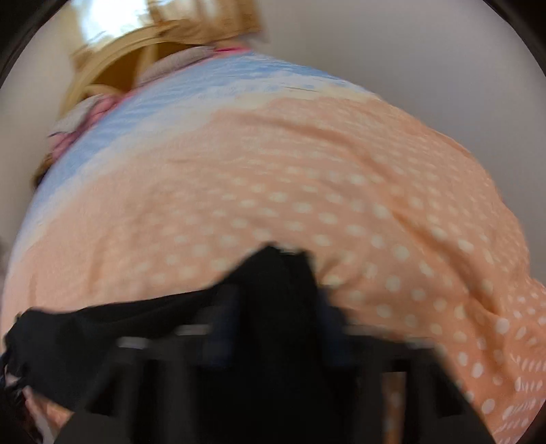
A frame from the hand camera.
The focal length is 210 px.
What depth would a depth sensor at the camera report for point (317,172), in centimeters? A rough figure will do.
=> 17 cm
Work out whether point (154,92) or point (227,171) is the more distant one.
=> point (154,92)
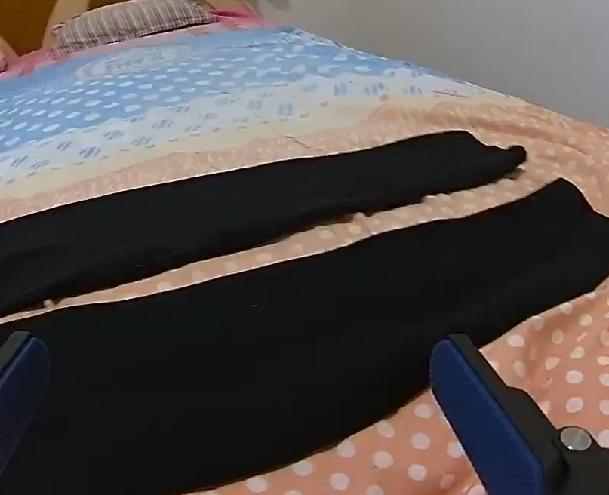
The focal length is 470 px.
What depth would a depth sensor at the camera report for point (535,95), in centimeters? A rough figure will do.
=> 137 cm
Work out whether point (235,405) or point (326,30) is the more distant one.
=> point (326,30)
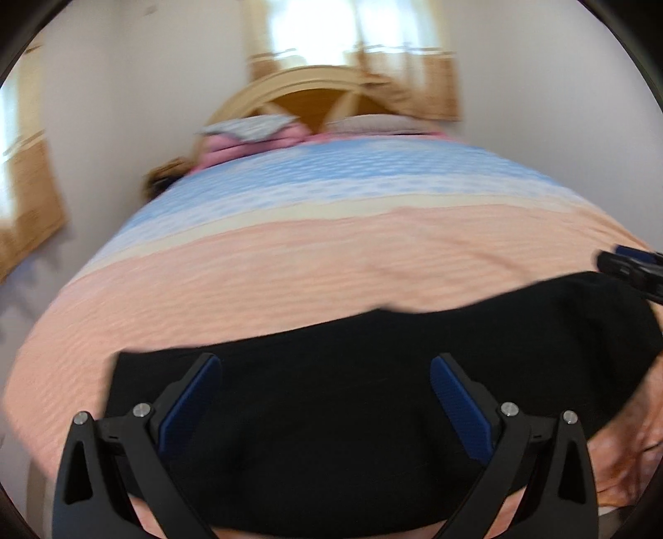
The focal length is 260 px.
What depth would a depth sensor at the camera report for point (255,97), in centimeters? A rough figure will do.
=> 138 cm
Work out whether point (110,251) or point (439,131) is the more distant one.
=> point (439,131)
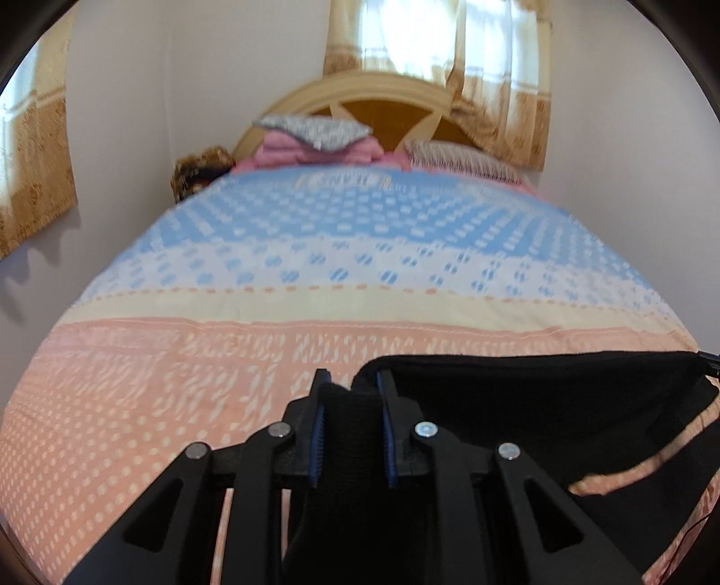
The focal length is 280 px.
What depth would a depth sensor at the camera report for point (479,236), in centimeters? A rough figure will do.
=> 59 cm
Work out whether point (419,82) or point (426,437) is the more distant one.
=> point (419,82)
